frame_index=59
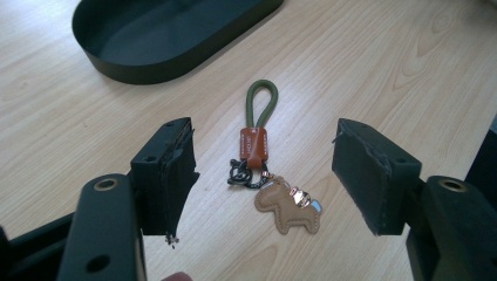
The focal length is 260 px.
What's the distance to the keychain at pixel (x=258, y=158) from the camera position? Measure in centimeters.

Roughly 22.8 cm from the viewpoint.

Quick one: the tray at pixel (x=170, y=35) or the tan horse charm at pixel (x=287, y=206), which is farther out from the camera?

The tray is more distant.

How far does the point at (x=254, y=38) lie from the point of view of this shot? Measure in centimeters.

Somewhere near 31.3 cm.

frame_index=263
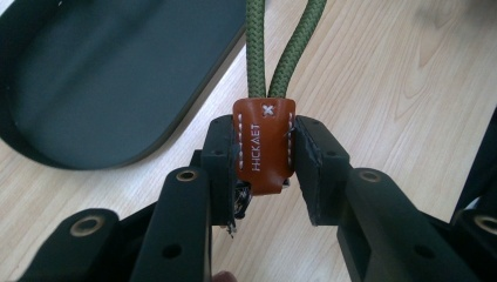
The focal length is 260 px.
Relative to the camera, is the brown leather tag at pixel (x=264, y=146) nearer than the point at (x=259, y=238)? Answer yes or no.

Yes

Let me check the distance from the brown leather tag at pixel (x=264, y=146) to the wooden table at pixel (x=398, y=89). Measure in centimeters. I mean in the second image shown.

24.2 cm or so.

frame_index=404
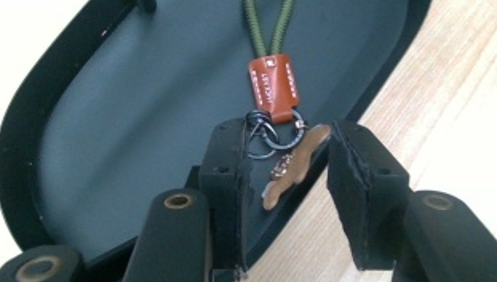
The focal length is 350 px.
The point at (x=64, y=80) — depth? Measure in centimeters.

Around 20.8 cm.

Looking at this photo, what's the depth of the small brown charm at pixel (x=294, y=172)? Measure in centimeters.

I'd say 19.9 cm.

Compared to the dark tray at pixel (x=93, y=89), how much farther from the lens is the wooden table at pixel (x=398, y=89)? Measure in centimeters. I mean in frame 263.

by 4.5 cm

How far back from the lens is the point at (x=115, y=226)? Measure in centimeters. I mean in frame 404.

The camera is 20.7 cm from the point at (x=115, y=226).

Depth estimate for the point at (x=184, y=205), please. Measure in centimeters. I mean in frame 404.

About 7.5 cm from the camera.

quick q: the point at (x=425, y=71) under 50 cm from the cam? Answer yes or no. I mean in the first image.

Yes

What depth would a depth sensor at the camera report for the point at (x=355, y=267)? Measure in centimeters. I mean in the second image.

Roughly 6.8 cm.

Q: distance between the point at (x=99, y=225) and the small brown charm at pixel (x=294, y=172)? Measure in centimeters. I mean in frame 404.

Estimated: 11.8 cm.

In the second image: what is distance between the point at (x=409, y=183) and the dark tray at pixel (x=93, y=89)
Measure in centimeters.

About 31.9 cm.

